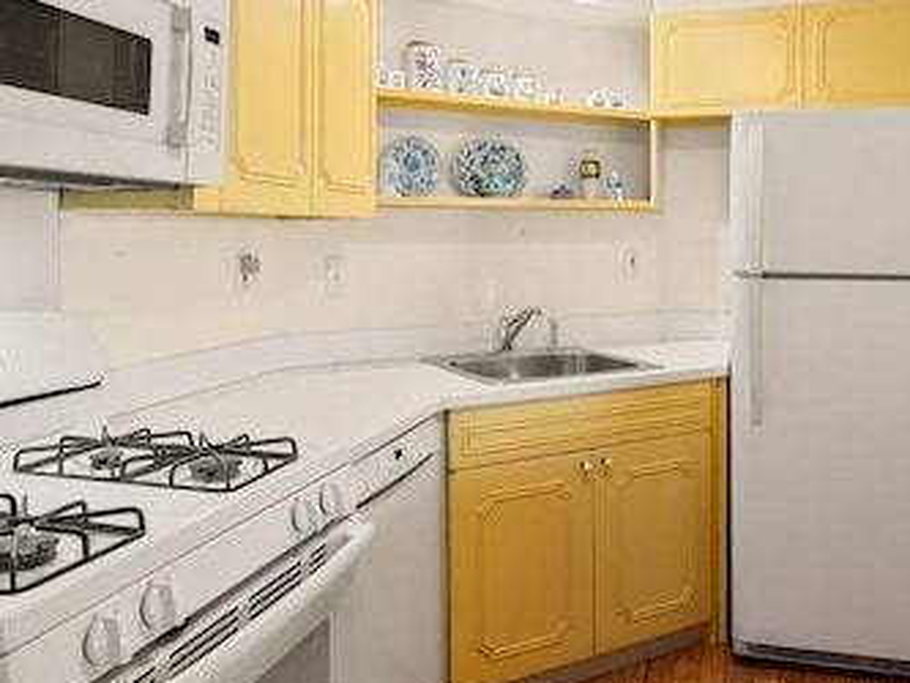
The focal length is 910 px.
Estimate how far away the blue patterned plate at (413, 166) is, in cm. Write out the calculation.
Edges: (378, 167), (441, 167)
True size ≈ 20.2 cm
Size in pixels = 441 - 378 = 63 px
Distance = focal length · true size / size in pixels = 910 · 20.2 / 63 = 291.8 cm
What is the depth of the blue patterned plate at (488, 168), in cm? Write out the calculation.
Edges: (449, 169), (526, 169)
True size ≈ 25.5 cm
Size in pixels = 526 - 449 = 77 px
Distance = focal length · true size / size in pixels = 910 · 25.5 / 77 = 301.4 cm
